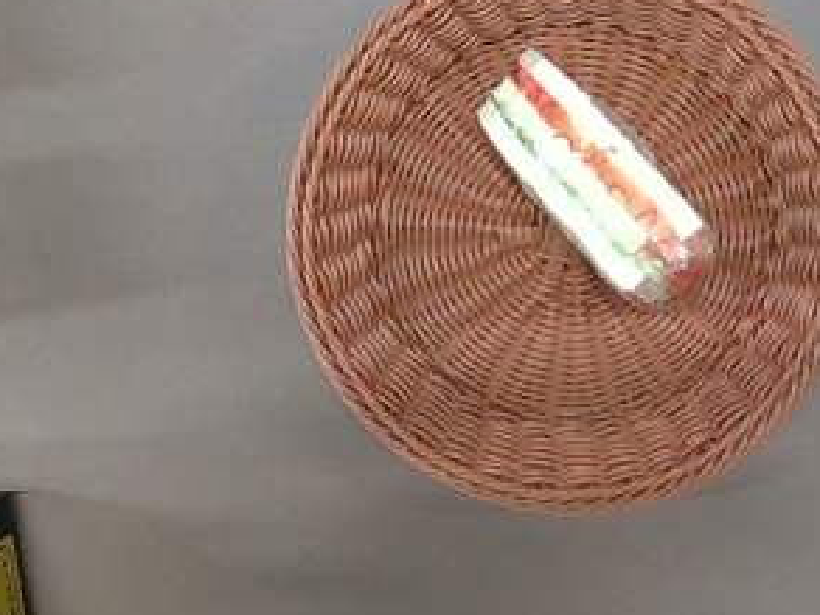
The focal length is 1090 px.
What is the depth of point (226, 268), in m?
0.625
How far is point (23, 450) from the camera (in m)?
0.650
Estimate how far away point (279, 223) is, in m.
0.618
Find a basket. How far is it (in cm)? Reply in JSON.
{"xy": [442, 352], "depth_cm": 61.4}
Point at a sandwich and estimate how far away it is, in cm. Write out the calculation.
Location: (593, 169)
Edge pixels: (552, 216), (634, 144)
Span in the image = √((634 - 552)² + (216 - 144)²) = 109 px
Physical span ≈ 5.1 cm
Distance from the camera = focal length × physical span / span in the image = 1090 × 5.1 / 109 = 51.0 cm
